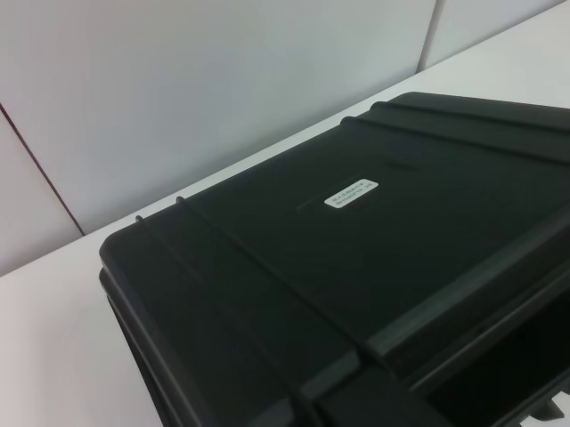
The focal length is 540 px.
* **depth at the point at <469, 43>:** 0.614 metres.
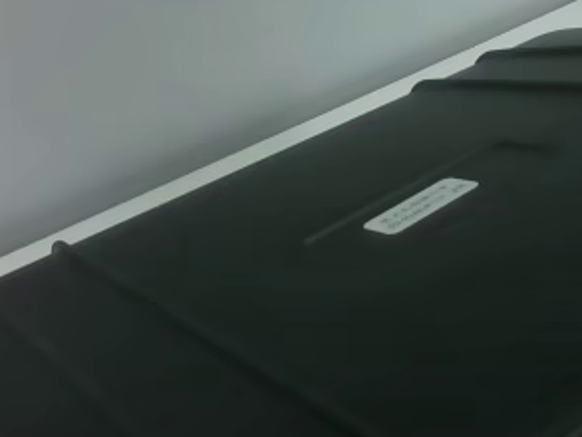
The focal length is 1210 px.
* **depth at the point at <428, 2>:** 0.548 metres.
